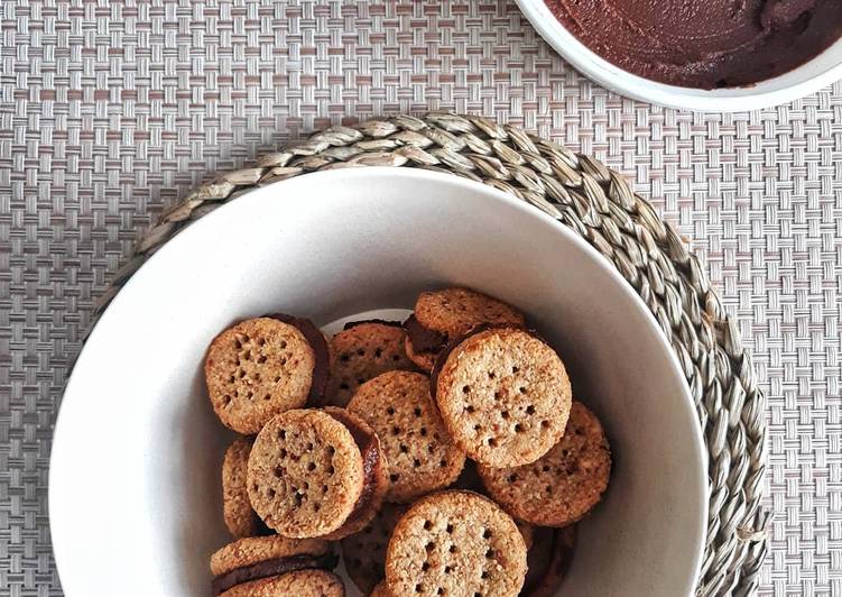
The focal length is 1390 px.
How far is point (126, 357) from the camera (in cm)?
46.0
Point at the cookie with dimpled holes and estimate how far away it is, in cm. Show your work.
Pixel: (502, 395)
Opposite edges: (463, 337), (543, 455)
Size in the image = sqrt((543 - 463)**2 + (455 - 337)**2) = 143 px
Actual size ~ 4.8 cm
Distance from the camera = focal length * actual size / size in the image = 1390 * 4.8 / 143 = 46.7 cm
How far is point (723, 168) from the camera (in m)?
0.52
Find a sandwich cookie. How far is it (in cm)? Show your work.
Pixel: (316, 474)
Opposite edges: (247, 478), (387, 469)
Size in the image = sqrt((387 - 247)**2 + (478 - 469)**2) = 140 px
Actual size ~ 4.7 cm
Distance from the camera = focal length * actual size / size in the image = 1390 * 4.7 / 140 = 46.7 cm
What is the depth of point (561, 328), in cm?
48.8
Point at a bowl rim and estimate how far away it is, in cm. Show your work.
Pixel: (339, 175)
Opposite edges: (83, 346), (648, 310)
Size in the image = sqrt((648 - 83)**2 + (346 - 310)**2) = 566 px
Actual size ~ 18.1 cm
Distance from the camera = focal length * actual size / size in the image = 1390 * 18.1 / 566 = 44.5 cm
